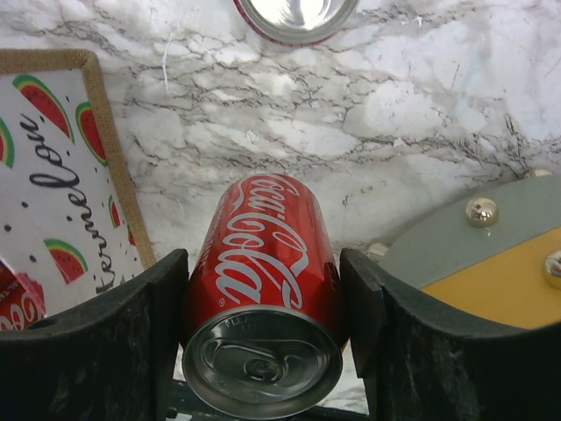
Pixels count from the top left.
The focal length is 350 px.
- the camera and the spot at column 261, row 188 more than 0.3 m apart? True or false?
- false
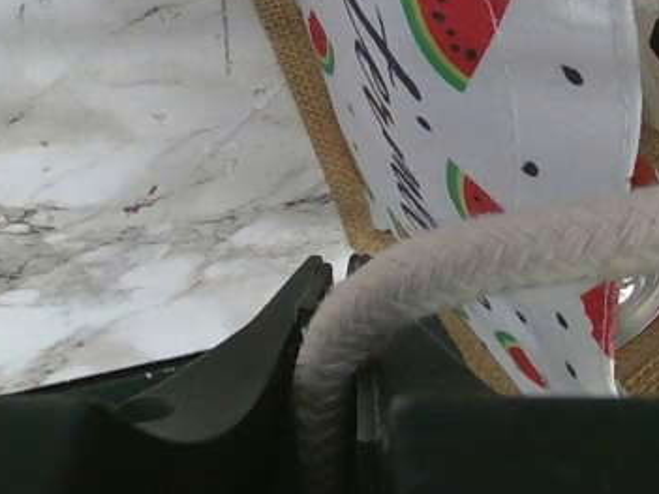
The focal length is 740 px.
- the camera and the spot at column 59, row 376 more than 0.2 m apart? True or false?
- true
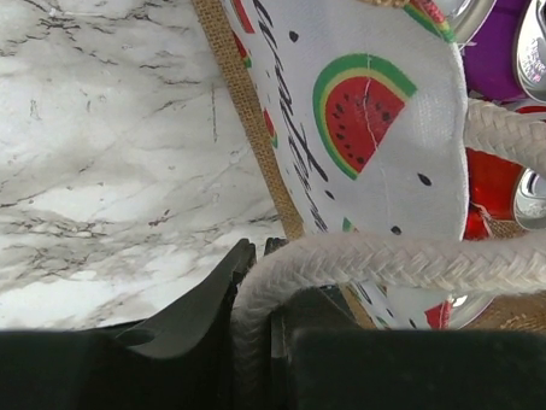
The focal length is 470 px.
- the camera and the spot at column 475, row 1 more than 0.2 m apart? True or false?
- false
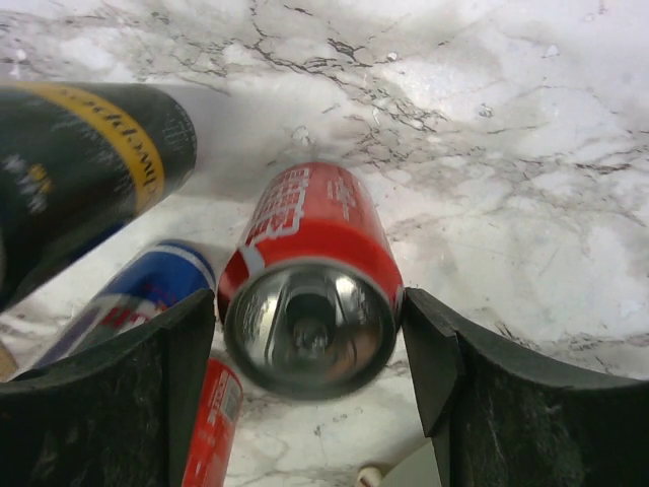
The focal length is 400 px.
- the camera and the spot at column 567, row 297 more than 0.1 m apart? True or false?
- true
